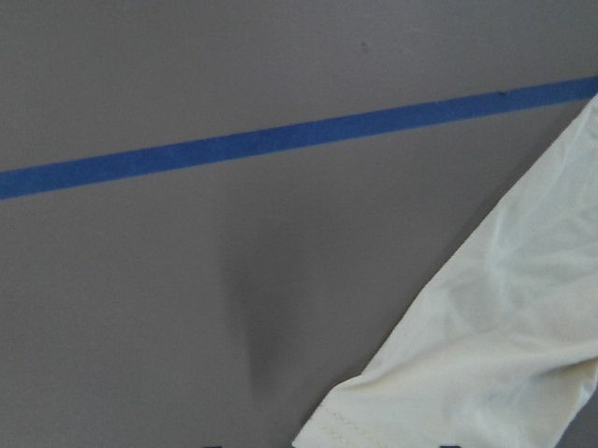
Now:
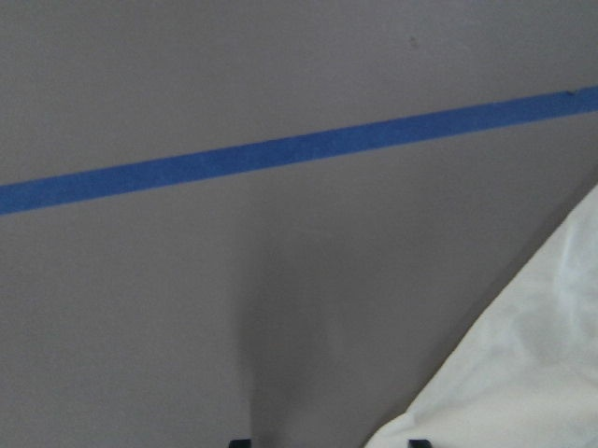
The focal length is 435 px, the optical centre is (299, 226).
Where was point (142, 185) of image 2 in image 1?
[115, 175]
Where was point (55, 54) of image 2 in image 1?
[28, 51]
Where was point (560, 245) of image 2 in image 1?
[491, 227]
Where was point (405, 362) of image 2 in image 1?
[358, 333]
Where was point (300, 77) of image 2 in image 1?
[261, 76]
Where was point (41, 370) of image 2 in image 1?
[21, 349]
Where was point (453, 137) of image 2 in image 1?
[399, 132]
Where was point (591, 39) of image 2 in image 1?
[520, 45]
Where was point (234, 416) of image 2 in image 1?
[205, 386]
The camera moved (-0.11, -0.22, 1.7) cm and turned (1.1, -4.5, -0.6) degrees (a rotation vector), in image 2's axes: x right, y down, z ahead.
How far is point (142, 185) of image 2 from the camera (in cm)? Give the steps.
Same point in image 1: (115, 175)
Lens distortion: small
With the camera's turn undone = (115, 175) rotated by (-1.1, 4.5, 0.6) degrees = (155, 183)
Parallax in x = 155 − 142 = 13 px
Pixels from centre = 155 − 299 = -144 px
Depth = (focal length × move right − pixels from centre × move ahead) / parallax = (435 × (-0.11) − (-144) × 1.7) / 13 = (-47.85 − (-244.8)) / 13 = 196.95 / 13 = 15.1 cm
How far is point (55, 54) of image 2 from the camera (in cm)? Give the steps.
Same point in image 1: (28, 51)
Lens distortion: small
With the camera's turn undone = (28, 51) rotated by (-1.1, 4.5, 0.6) degrees = (77, 65)
Parallax in x = 77 − 55 = 22 px
Pixels from centre = 77 − 299 = -222 px
Depth = (focal length × move right − pixels from centre × move ahead) / parallax = (435 × (-0.11) − (-222) × 1.7) / 22 = (-47.85 − (-377.4)) / 22 = 329.55 / 22 = 15.0 cm
